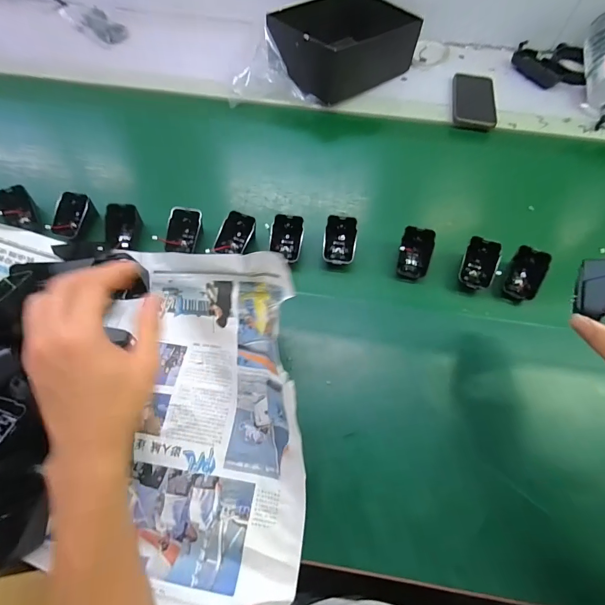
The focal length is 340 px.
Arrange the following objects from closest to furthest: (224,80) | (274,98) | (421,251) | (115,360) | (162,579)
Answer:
(115,360), (162,579), (421,251), (274,98), (224,80)

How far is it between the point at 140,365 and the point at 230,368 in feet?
0.566

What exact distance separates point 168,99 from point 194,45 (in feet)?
0.450

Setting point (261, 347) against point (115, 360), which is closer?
point (115, 360)

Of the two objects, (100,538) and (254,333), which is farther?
(254,333)

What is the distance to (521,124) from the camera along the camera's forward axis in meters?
0.633

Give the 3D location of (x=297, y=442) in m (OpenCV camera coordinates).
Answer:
(-0.005, 0.142, 0.338)

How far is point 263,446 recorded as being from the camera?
370 mm

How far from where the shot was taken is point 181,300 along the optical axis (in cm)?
44.7

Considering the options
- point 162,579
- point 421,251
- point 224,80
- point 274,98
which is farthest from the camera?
point 224,80

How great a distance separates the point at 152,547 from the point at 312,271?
385 millimetres

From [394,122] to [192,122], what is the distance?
0.427 m

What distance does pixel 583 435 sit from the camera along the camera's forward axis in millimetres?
365

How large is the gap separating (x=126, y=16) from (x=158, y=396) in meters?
0.837

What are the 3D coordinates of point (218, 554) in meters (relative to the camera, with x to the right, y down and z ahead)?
(-0.086, 0.258, 0.340)

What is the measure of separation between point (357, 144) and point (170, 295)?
49.1 cm

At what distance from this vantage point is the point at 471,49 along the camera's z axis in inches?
29.62

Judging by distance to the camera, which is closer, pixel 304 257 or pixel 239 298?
pixel 239 298

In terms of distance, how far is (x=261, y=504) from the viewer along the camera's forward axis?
0.354 metres

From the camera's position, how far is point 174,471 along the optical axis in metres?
0.362

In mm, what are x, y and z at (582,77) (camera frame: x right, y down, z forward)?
(541, -434, 668)

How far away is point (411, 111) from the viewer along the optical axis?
2.165 ft

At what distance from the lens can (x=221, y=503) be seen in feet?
1.159
